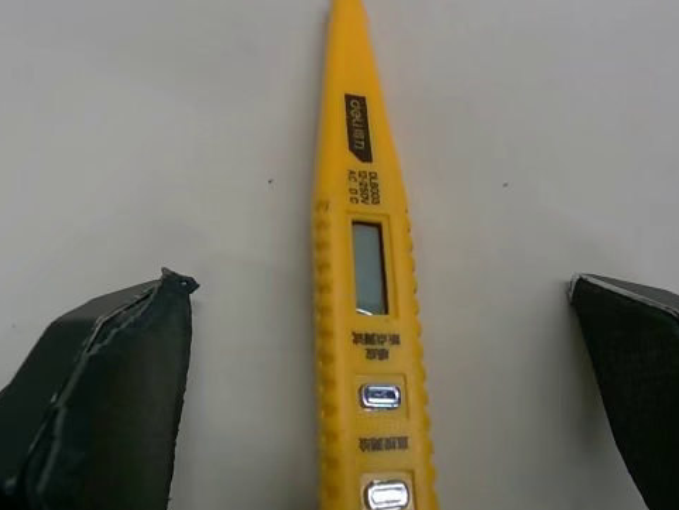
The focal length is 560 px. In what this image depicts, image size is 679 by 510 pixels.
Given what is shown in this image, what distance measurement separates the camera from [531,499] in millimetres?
86

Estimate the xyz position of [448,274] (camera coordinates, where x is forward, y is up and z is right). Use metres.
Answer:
(0.100, -0.004, 0.020)

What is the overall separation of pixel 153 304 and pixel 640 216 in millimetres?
88

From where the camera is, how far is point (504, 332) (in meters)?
0.097

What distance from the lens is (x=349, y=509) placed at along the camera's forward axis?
77 mm

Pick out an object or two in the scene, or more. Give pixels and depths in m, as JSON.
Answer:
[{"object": "yellow tester pen", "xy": [366, 294], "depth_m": 0.091}]

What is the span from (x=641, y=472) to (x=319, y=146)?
76 millimetres

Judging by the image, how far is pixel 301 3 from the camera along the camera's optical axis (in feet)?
0.411

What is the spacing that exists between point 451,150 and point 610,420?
0.185 ft

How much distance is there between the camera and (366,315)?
0.089 metres

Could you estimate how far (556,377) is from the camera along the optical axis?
0.308ft

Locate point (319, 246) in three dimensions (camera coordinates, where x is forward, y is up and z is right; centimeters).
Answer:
(9.5, 0.1, -0.3)

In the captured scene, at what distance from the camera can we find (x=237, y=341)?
0.320 ft

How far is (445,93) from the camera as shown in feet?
0.362
